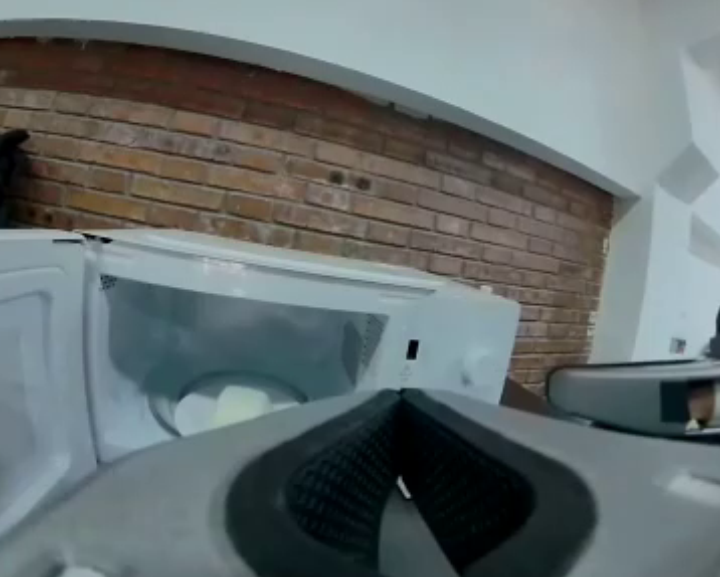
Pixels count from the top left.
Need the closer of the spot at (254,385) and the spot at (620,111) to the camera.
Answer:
spot at (254,385)
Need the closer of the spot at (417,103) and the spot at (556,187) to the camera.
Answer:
spot at (417,103)
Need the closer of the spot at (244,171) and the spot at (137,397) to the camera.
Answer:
spot at (137,397)
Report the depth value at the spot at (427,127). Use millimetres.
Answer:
785
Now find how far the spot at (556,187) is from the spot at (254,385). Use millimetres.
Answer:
1132
